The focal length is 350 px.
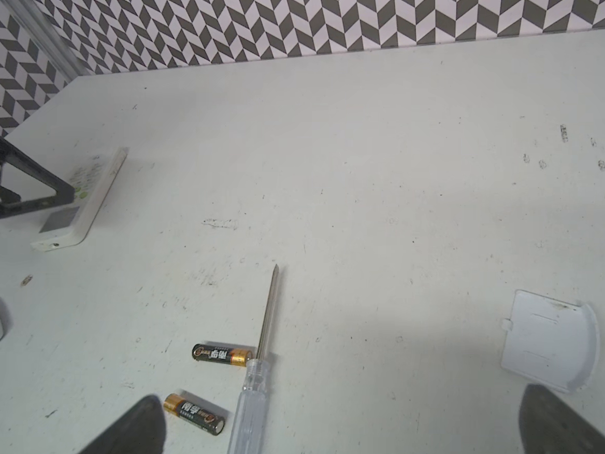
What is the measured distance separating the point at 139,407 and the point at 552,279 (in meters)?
0.234

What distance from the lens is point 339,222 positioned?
292 mm

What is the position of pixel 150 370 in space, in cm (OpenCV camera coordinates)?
(-10.8, 9.7, 26.1)

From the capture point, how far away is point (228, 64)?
1.880 feet

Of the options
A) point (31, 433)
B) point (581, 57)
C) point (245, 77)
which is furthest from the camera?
point (245, 77)

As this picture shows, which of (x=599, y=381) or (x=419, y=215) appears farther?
(x=419, y=215)

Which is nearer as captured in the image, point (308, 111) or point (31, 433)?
point (31, 433)

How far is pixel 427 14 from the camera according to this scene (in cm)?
40.2

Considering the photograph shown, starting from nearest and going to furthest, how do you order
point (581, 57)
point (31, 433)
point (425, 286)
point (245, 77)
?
point (425, 286) → point (31, 433) → point (581, 57) → point (245, 77)

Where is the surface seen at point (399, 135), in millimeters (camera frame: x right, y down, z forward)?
(99, -86, 338)

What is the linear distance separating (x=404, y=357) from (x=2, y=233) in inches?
18.59

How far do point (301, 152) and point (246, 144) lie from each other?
0.256 feet

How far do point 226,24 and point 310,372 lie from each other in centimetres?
48.6

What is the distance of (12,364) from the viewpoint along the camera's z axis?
1.001ft

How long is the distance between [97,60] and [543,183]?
767 mm

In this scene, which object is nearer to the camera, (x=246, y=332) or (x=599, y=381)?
(x=599, y=381)

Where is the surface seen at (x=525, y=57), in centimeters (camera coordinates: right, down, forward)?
(24.8, -17.6, 35.9)

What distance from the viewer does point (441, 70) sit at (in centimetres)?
39.0

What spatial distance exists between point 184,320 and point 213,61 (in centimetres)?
45.0

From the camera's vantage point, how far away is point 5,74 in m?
0.683

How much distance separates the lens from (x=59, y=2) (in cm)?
61.6

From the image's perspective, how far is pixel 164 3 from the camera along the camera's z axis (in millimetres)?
534

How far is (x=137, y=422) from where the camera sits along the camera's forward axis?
0.085m
